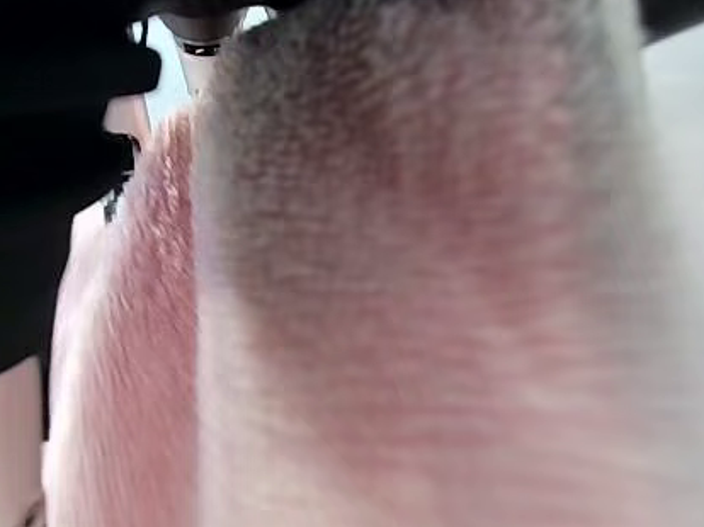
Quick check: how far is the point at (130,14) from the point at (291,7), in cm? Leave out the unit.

3.3

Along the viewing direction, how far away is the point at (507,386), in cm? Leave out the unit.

7.7

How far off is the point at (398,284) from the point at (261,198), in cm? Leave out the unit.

2.7

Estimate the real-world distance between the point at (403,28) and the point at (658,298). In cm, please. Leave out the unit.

5.2

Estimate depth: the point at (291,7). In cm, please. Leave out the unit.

9.2

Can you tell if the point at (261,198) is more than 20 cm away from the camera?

no

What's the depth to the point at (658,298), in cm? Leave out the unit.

7.8

